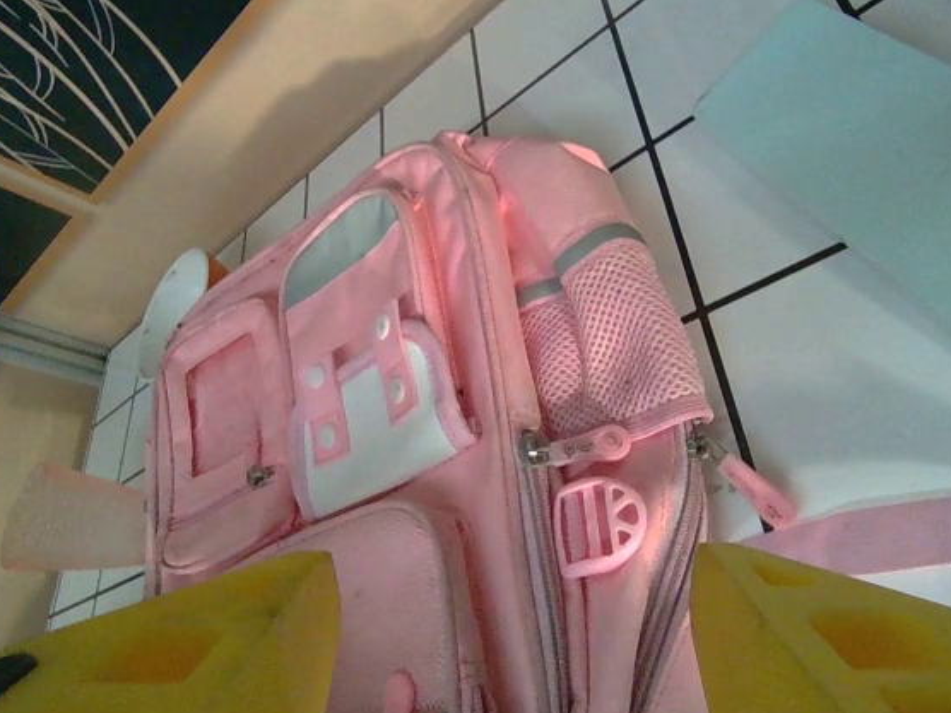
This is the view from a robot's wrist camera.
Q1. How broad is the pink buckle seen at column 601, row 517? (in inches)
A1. 1.3 in

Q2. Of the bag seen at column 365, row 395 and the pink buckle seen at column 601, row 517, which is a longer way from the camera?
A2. The bag

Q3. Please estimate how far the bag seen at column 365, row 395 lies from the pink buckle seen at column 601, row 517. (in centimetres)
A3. 13.9 cm

